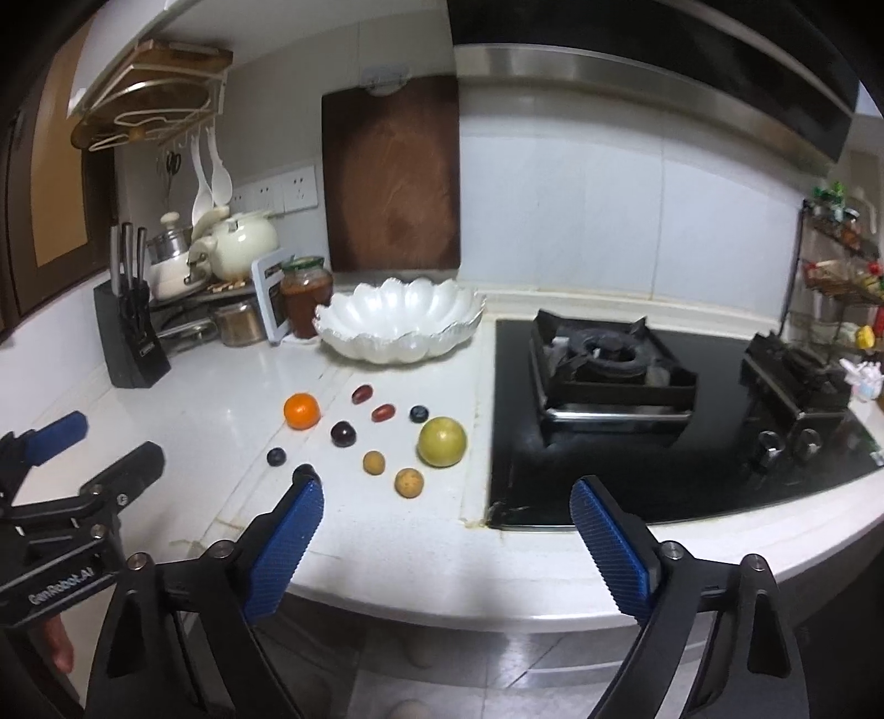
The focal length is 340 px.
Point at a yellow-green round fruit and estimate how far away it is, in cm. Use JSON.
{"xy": [443, 438], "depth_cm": 31.3}
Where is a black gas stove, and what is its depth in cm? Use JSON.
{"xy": [689, 425], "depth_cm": 34.8}
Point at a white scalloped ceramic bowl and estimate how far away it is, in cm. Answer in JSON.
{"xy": [394, 323], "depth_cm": 62.7}
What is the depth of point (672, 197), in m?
0.498
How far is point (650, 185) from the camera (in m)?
0.498
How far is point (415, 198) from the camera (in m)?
0.565
